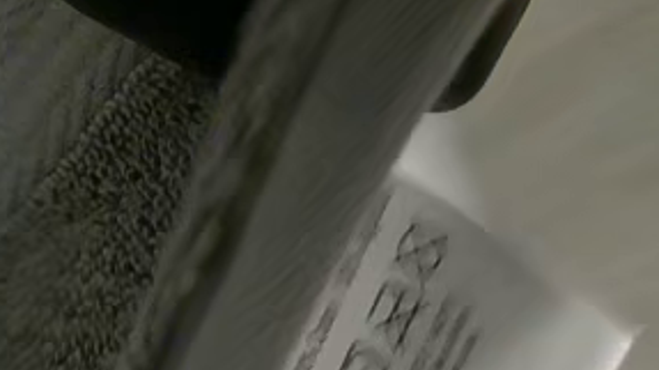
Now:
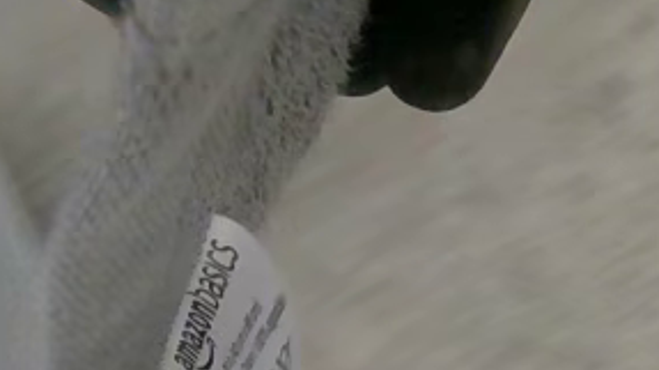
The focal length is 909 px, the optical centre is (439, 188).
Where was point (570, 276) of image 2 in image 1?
out of view
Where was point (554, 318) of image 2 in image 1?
out of view
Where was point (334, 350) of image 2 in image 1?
out of view
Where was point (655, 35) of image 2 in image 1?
out of view
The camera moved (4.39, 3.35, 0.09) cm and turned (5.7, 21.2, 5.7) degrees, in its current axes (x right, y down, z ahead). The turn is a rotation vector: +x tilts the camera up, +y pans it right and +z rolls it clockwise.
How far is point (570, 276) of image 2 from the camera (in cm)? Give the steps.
In image 1: out of view, so can't triangulate
Depth ≈ 57.4 cm
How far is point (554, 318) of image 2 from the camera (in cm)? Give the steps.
In image 1: out of view, so can't triangulate
Depth ≈ 57.1 cm
